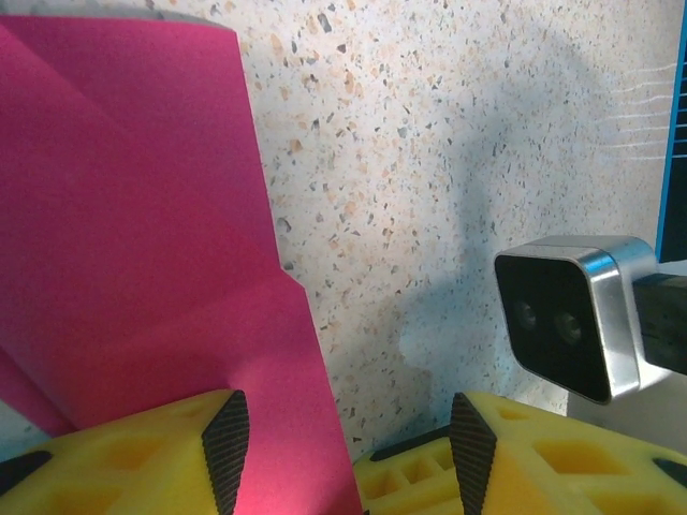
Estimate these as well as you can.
* **the speckled beige counter at pixel [429, 129] camera depth (cm):** 14
* **camera proximity the spot at pixel [296, 159] vs the spot at pixel [192, 218]:** spot at pixel [192, 218]
* **farther from camera (the spot at pixel [496, 449] vs the spot at pixel [342, 320]):** spot at pixel [342, 320]
* **viewer distance to the spot at pixel [349, 75] (cm):** 11
* **shallower of the spot at pixel [60, 209] and the spot at pixel [467, 159]:** spot at pixel [60, 209]
